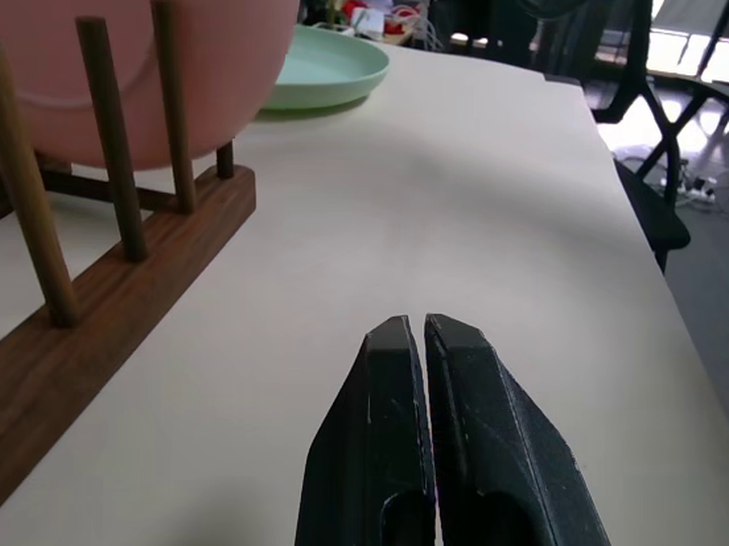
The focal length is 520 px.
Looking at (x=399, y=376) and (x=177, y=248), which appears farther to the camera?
(x=177, y=248)

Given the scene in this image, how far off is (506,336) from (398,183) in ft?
0.442

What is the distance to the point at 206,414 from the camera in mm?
156

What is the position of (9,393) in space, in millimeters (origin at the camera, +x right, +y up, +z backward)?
(-91, -31, -132)

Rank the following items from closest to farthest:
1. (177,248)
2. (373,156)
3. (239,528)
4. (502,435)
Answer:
(502,435)
(239,528)
(177,248)
(373,156)

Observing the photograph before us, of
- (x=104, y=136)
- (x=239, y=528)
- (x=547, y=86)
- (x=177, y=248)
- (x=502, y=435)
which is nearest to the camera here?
(x=502, y=435)

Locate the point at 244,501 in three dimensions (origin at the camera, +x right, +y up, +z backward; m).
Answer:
(-0.031, -0.060, -0.133)

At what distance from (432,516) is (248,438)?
0.102 metres

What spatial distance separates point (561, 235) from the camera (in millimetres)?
279

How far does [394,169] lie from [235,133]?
0.126 meters

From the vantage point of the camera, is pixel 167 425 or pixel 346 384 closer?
pixel 346 384

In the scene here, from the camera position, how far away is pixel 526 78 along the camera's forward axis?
0.557m

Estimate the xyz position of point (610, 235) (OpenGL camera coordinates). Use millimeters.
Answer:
(137, 21, -286)

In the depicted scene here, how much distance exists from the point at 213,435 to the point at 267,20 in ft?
0.463

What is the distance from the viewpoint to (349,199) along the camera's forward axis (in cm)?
28.4

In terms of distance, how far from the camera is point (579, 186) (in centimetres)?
33.6

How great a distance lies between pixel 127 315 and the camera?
0.553 ft

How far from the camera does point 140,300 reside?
0.575 ft

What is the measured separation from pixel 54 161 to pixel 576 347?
25.5 cm

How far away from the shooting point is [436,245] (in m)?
0.253

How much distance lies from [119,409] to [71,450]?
0.056 ft

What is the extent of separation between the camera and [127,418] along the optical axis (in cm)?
15.1

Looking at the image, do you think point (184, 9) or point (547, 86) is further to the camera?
point (547, 86)
